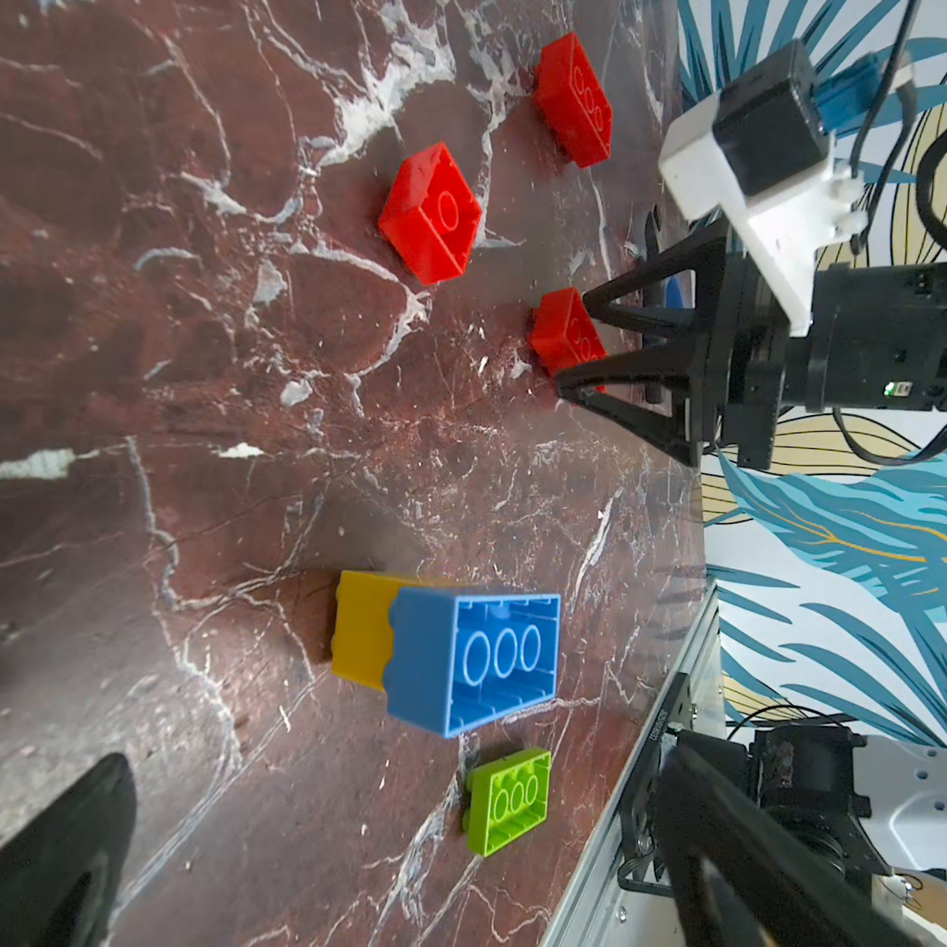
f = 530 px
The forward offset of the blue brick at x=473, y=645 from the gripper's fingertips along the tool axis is 4.8 cm.
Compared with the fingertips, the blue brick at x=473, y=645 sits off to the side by 2.1 cm to the right.
